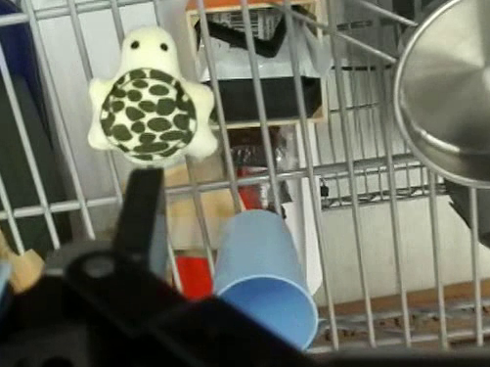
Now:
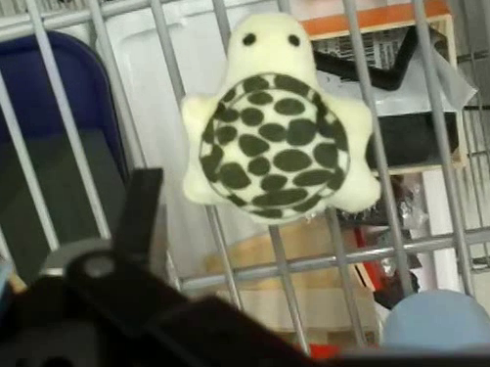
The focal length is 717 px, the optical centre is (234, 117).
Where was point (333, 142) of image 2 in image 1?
[186, 113]
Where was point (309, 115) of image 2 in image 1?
[171, 96]
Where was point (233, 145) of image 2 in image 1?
[121, 113]
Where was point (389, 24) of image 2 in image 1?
[271, 3]
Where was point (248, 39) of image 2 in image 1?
[134, 44]
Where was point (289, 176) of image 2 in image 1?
[157, 134]
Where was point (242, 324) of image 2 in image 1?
on the gripper
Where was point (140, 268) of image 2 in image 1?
on the gripper
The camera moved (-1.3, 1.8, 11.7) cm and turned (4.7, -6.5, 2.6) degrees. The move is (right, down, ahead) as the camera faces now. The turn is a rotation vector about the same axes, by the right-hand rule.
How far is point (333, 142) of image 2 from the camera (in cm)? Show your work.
Match in image 1: (186, 113)
Lens distortion: small
Without the rotation = (186, 113) rotated by (-4.7, 6.5, -2.6) degrees = (269, 172)
Disparity in x = 269 - 333 = -64 px
Pixels from centre = 269 - 234 = 35 px
Depth = (focal length * move right - pixels from centre * move ahead) / disparity = (717 * (-1.3) - 35 * 11.7) / (-64) = (-932.1 - 409.5) / (-64) = -1341.6 / (-64) = 21.0 cm
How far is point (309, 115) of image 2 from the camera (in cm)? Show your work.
Match in image 1: (171, 96)
Lens distortion: small
Without the rotation = (171, 96) rotated by (-4.7, 6.5, -2.6) degrees = (253, 156)
Disparity in x = 253 - 309 = -56 px
Pixels from centre = 253 - 234 = 19 px
Depth = (focal length * move right - pixels from centre * move ahead) / disparity = (717 * (-1.3) - 19 * 11.7) / (-56) = (-932.1 - 222.3) / (-56) = -1154.4 / (-56) = 20.6 cm
